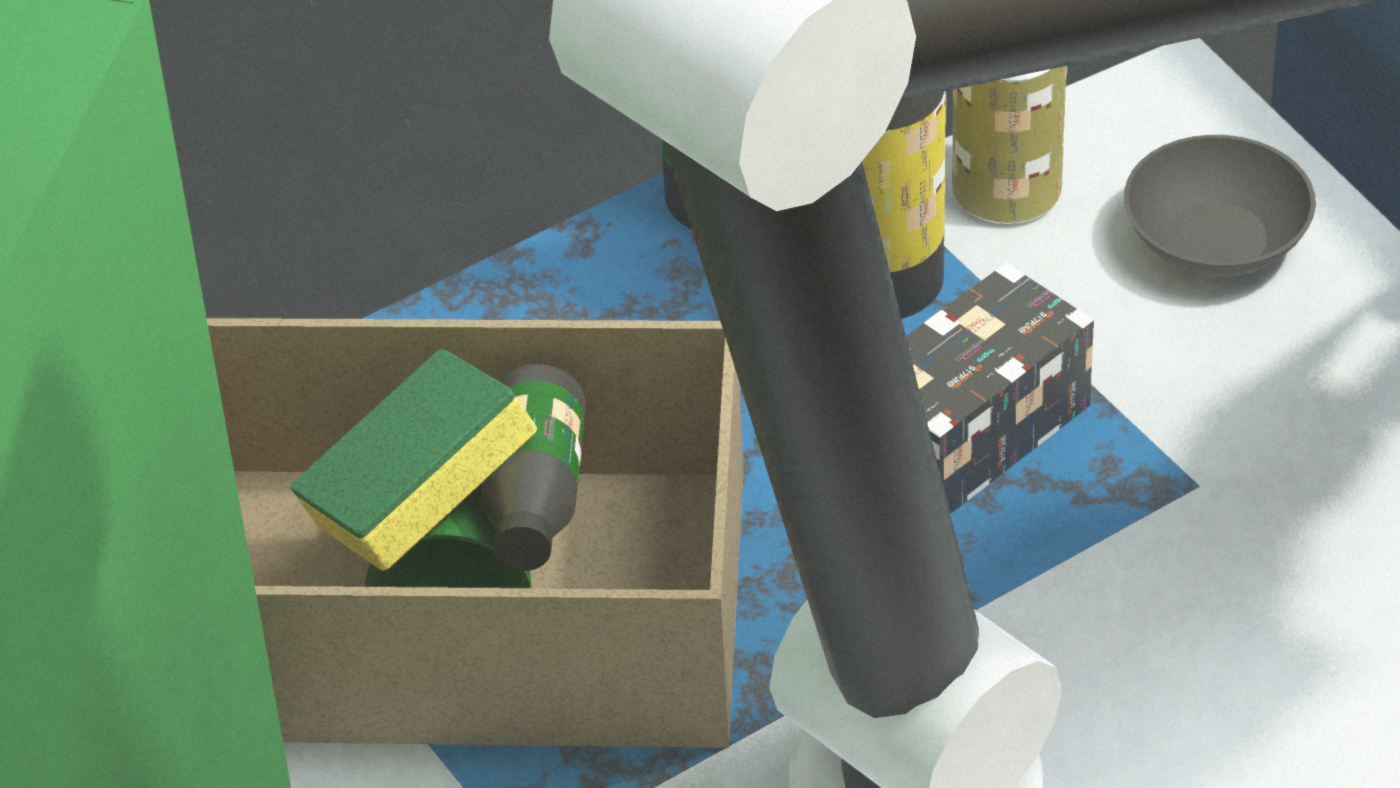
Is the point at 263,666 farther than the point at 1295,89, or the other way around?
the point at 1295,89

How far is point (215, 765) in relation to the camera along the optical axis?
192.4 centimetres

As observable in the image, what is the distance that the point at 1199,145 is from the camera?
2378mm

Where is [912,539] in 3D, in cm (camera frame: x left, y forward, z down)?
(-9.8, 184.1, 6.7)

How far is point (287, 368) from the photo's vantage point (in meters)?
2.197

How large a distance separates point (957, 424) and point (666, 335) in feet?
0.545

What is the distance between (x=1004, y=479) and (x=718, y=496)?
230 mm

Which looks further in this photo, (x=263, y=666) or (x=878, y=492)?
(x=263, y=666)

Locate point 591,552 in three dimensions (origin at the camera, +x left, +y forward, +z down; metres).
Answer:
(0.060, 2.206, 0.088)

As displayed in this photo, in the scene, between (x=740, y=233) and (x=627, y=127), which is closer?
(x=740, y=233)

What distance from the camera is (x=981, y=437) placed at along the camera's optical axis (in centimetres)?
219.8

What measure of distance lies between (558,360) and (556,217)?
1.102 meters

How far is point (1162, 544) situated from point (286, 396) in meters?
0.493

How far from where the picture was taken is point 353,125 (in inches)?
132.48

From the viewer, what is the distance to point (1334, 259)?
92.49 inches

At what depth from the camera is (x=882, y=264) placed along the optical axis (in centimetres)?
170.9

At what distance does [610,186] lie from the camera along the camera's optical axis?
129.91 inches

